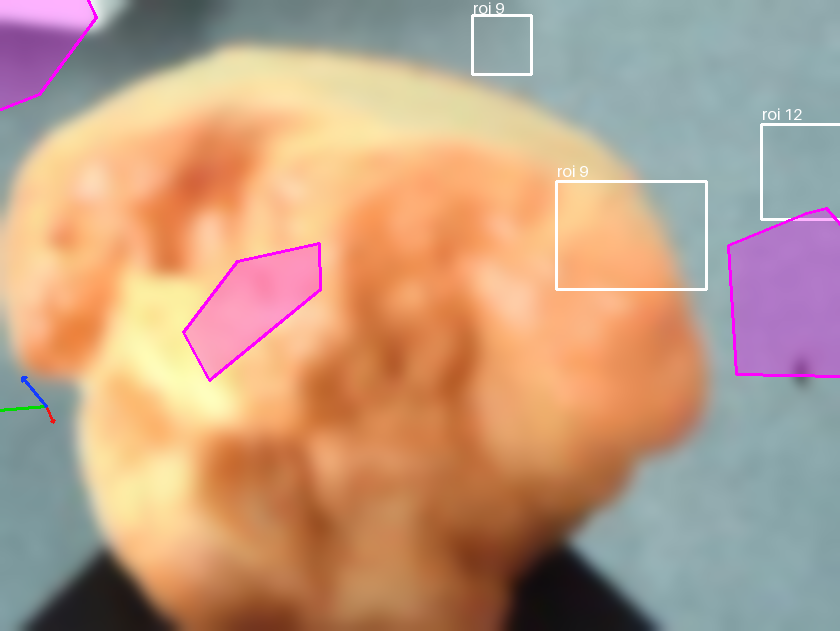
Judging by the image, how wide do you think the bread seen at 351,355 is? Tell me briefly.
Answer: A gripper closing on the bread seen at 351,355 needs an opening of about 43mm.
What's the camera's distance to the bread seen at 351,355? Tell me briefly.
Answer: The camera is separated from the bread seen at 351,355 by 84mm.
